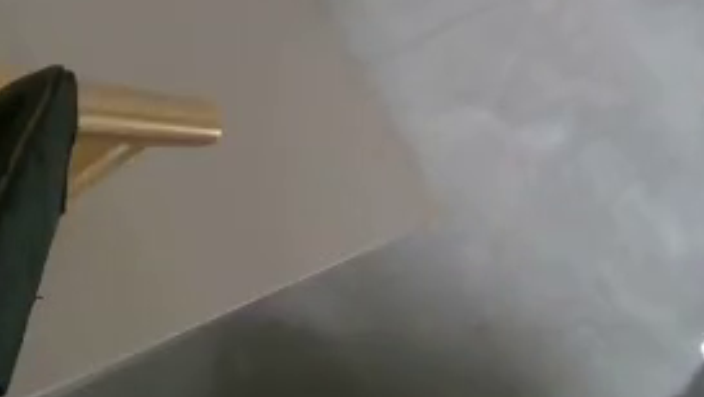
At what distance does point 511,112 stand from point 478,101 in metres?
0.03

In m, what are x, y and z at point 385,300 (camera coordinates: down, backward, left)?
(0.088, -0.759, -0.029)

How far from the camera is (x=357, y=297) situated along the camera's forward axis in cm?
76.6

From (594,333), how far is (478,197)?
14.5 centimetres

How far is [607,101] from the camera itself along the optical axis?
2.302ft

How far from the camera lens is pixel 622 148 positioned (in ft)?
2.28

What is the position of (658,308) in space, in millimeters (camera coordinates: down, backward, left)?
(86, -685, -244)

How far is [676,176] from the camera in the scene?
2.239 feet

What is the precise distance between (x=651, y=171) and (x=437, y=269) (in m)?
0.20

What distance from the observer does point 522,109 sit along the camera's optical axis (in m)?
0.72

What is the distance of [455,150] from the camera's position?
74.1cm

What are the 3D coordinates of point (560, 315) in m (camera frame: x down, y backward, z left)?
(0.095, -0.711, -0.172)

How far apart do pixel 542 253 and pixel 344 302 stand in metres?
0.18

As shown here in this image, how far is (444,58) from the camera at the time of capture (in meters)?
0.75

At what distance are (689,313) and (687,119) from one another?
15.4 centimetres

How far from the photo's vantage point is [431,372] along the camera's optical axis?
0.75m

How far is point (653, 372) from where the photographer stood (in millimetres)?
687

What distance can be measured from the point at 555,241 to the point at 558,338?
0.263 feet
